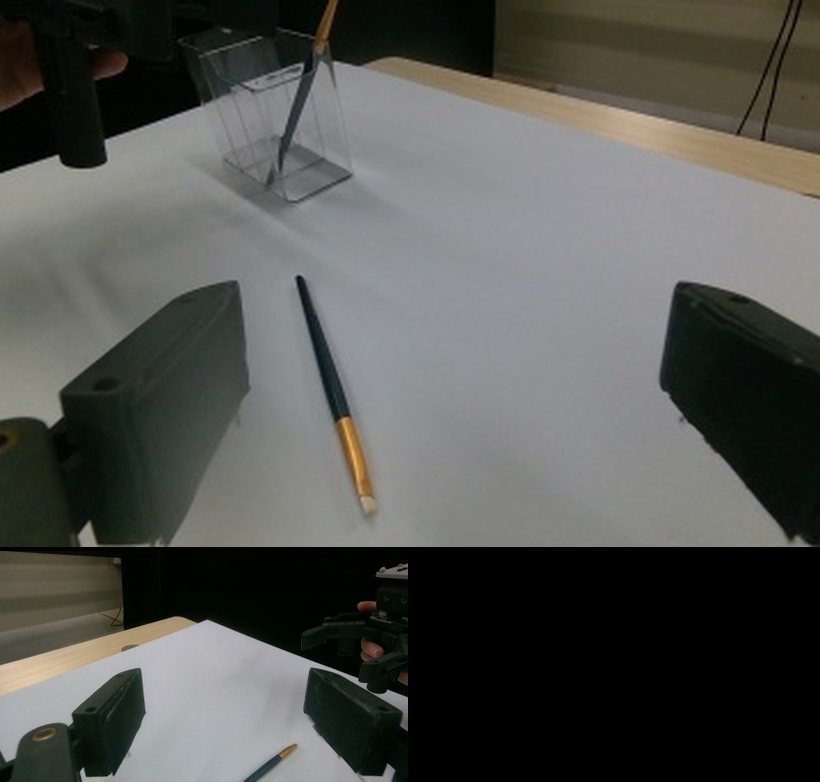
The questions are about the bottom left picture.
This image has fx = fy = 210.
Query: farther from camera: the brush at column 269, row 765 than point column 4, row 652?
A: Yes
B: No
Result: B
Query: Please report the distance between the lens and point column 16, row 713.
A: 228 mm
B: 86 mm
C: 140 mm
D: 53 mm
Result: A
Query: I need the actual distance from the brush at column 269, row 765 to point column 16, row 622, not the on-screen one.
A: 3259 mm
B: 1531 mm
C: 1049 mm
D: 2234 mm
Result: B
